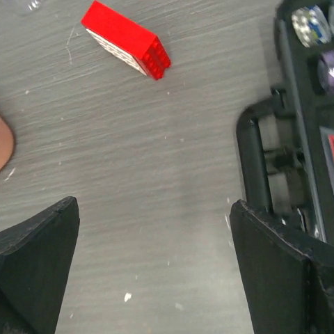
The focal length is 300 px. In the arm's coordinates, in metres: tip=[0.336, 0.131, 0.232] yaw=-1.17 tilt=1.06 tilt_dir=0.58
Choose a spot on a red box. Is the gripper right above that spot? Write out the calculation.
Red box: at (128, 38)
Going straight down, the gripper lands at: (211, 214)
Offset right in the image ≈ -0.078 m
Offset up in the image ≈ 0.194 m
Image right, in the arm's axes = (cos(yaw), sin(yaw)) = (cos(-1.17), sin(-1.17)) = (0.390, -0.921)
Image up, in the arm's axes = (-sin(yaw), cos(yaw)) = (0.921, 0.390)
Move = offset right × image right + offset up × image up = -0.078 × (0.390, -0.921) + 0.194 × (0.921, 0.390) = (0.148, 0.147) m
Goal = tip + move = (0.336, 0.131) + (0.148, 0.147) = (0.484, 0.278) m
Length of the move = √(0.148² + 0.147²) = 0.209 m
Lined up (within 0.02 m)? 0.209 ≥ 0.02, so no
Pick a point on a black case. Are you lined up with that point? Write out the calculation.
Black case: at (294, 111)
Going straight down, the gripper lands at: (211, 214)
Offset right in the image ≈ 0.092 m
Offset up in the image ≈ 0.098 m
Image right, in the arm's axes = (cos(yaw), sin(yaw)) = (cos(-1.17), sin(-1.17)) = (0.390, -0.921)
Image up, in the arm's axes = (-sin(yaw), cos(yaw)) = (0.921, 0.390)
Move = offset right × image right + offset up × image up = 0.092 × (0.390, -0.921) + 0.098 × (0.921, 0.390) = (0.126, -0.047) m
Goal = tip + move = (0.336, 0.131) + (0.126, -0.047) = (0.462, 0.084) m
Length of the move = √(0.126² + (-0.047)²) = 0.134 m
Lined up (within 0.02 m)? 0.134 ≥ 0.02, so no
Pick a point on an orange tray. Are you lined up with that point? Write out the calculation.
Orange tray: at (2, 149)
Going straight down, the gripper lands at: (211, 214)
Offset right in the image ≈ -0.280 m
Offset up in the image ≈ 0.089 m
Image right, in the arm's axes = (cos(yaw), sin(yaw)) = (cos(-1.17), sin(-1.17)) = (0.390, -0.921)
Image up, in the arm's axes = (-sin(yaw), cos(yaw)) = (0.921, 0.390)
Move = offset right × image right + offset up × image up = -0.280 × (0.390, -0.921) + 0.089 × (0.921, 0.390) = (-0.027, 0.293) m
Goal = tip + move = (0.336, 0.131) + (-0.027, 0.293) = (0.309, 0.424) m
Length of the move = √((-0.027)² + 0.293²) = 0.294 m
Lined up (within 0.02 m)? 0.294 ≥ 0.02, so no
